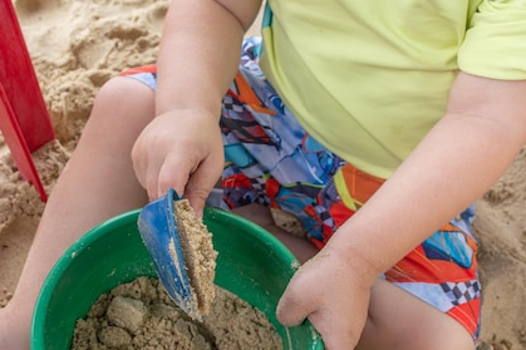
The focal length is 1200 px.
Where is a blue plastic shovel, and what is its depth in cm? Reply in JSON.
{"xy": [167, 250], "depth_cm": 71.4}
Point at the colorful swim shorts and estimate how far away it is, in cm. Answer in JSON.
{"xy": [328, 188], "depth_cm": 90.1}
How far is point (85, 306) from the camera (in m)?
0.800
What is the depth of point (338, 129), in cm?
87.8
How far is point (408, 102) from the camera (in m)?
0.843
